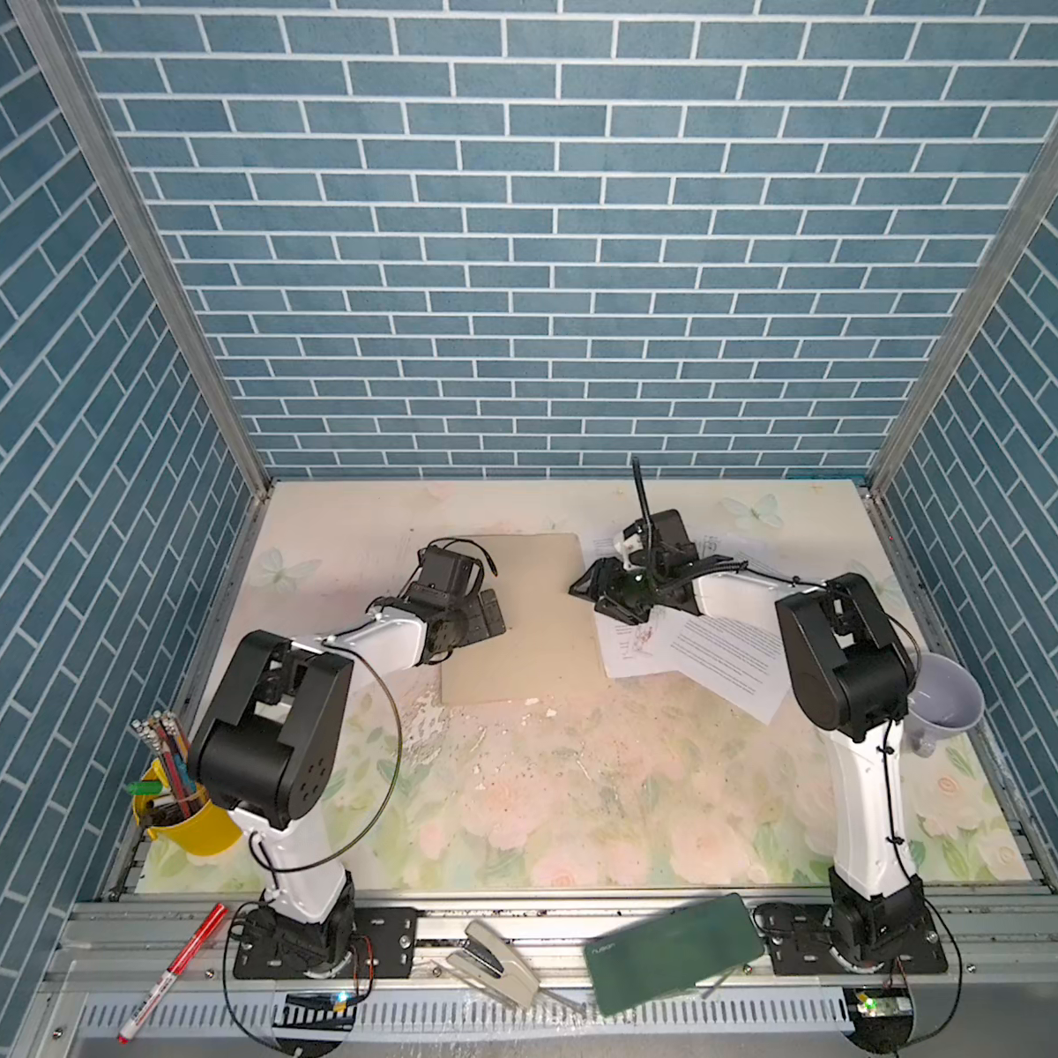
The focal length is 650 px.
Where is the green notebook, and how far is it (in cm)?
(650, 959), 73.8 cm
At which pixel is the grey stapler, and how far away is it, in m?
(486, 957), 0.724 m
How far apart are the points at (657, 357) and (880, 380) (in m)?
0.396
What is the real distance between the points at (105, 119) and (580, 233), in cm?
61.1
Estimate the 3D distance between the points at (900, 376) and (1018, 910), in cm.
79.2
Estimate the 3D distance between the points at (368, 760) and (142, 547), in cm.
43.9
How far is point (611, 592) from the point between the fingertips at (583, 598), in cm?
10.7
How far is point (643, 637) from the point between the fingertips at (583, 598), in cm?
11.3
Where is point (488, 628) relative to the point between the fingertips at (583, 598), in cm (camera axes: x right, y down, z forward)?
-14.0, 3.0, -13.4
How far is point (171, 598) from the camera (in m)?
0.991
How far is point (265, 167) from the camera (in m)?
0.849
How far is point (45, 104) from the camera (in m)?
0.759
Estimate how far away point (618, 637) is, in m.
1.026
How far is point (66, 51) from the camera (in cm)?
74.0
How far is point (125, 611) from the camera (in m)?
0.890
